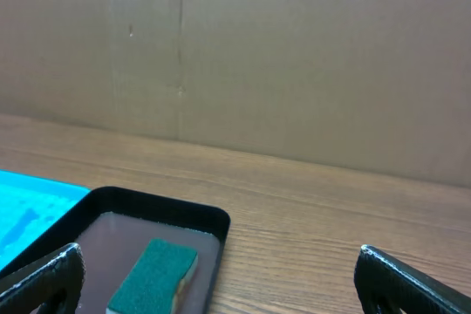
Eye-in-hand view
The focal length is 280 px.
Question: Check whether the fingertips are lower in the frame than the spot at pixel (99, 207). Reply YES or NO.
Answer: YES.

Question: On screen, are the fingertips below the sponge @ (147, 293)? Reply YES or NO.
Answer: NO.

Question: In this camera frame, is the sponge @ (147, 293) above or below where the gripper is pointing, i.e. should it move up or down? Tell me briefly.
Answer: Down in the wrist-cam view.

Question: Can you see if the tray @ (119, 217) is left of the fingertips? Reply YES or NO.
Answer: YES

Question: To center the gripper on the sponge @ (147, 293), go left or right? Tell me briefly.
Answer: Left, that's it.

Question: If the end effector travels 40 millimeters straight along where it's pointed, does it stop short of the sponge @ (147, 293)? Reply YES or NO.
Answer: YES

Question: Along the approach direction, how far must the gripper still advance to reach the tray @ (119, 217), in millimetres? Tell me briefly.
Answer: About 241 millimeters, forward only.

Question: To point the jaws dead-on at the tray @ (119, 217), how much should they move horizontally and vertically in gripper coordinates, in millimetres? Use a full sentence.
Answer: It's 136 millimeters to the left and 164 millimeters down in the gripper's frame.

